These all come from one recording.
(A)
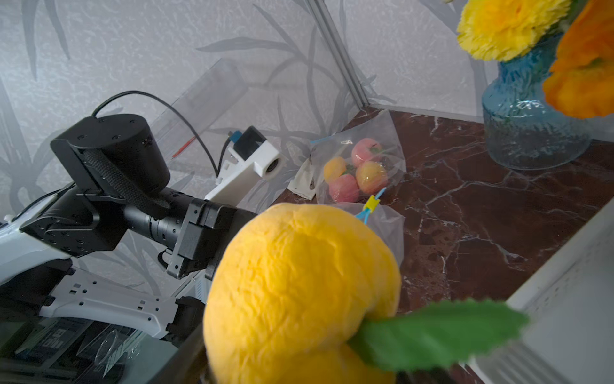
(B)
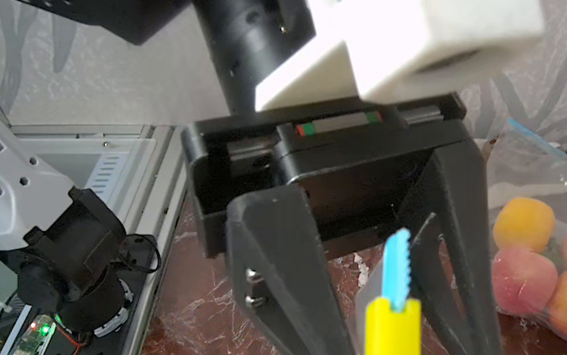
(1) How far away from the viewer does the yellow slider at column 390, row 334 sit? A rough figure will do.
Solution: 83 millimeters
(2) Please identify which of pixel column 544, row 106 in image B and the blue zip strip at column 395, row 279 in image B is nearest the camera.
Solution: the blue zip strip at column 395, row 279 in image B
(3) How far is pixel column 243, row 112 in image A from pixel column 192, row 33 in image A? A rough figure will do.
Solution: 217 millimeters
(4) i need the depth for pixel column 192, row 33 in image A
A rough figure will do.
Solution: 554 millimeters
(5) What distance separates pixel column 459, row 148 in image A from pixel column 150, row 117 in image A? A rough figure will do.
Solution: 766 millimeters
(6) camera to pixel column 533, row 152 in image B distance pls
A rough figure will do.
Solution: 604 millimeters
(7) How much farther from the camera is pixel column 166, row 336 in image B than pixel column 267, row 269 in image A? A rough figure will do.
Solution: 448 millimeters
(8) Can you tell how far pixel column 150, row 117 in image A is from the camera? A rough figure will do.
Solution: 587 millimeters
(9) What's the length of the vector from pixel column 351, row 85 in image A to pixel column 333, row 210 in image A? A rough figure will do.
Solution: 794 millimeters
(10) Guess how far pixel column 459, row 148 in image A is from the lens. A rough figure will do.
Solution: 459 millimeters
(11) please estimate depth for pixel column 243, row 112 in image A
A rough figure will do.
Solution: 674 millimeters
